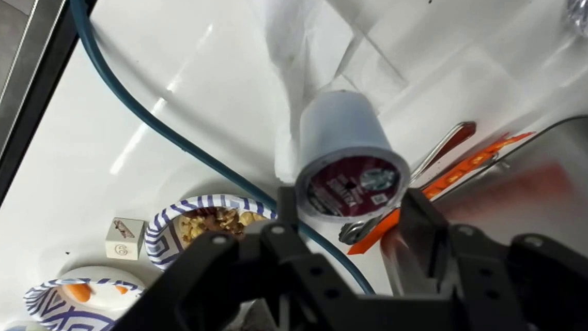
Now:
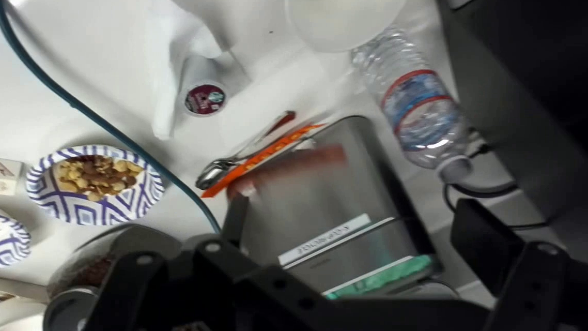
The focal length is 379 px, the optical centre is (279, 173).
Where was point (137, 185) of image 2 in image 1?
hidden
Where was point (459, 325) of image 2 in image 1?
on the gripper
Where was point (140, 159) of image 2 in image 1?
[265, 209]
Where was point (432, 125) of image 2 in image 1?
out of view
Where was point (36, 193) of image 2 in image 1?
[157, 257]
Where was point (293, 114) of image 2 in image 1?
[472, 126]
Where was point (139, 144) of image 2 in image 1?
[264, 190]
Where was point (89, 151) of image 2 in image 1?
[205, 202]
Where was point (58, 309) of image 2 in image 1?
out of view
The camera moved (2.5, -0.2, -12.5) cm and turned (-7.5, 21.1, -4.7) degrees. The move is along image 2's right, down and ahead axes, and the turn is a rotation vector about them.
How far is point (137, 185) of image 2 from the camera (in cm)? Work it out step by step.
In image 1: hidden, so can't triangulate
Estimated depth: about 50.0 cm
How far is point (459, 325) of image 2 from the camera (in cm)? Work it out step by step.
In image 1: it moves with the camera, so can't triangulate
Estimated depth: about 8.7 cm
